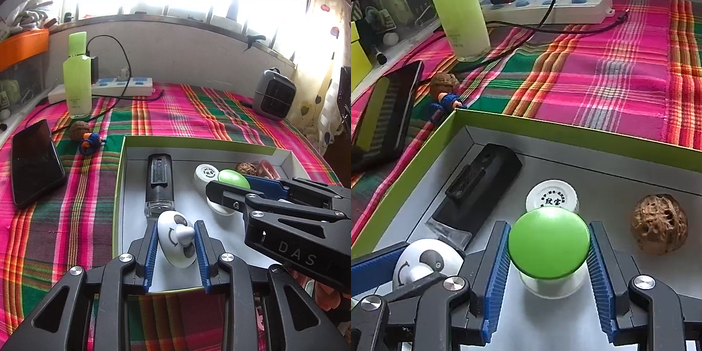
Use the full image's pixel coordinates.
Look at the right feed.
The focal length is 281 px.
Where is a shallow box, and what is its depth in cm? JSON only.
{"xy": [639, 148], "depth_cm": 13.9}
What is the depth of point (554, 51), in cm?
27.8
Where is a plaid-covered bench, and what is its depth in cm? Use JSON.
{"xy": [639, 73], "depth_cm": 22.6}
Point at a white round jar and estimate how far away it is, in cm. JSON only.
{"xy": [553, 198], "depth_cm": 14.2}
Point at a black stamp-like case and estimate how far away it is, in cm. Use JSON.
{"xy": [479, 187], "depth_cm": 15.5}
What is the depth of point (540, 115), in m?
0.21
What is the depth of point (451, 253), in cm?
13.5
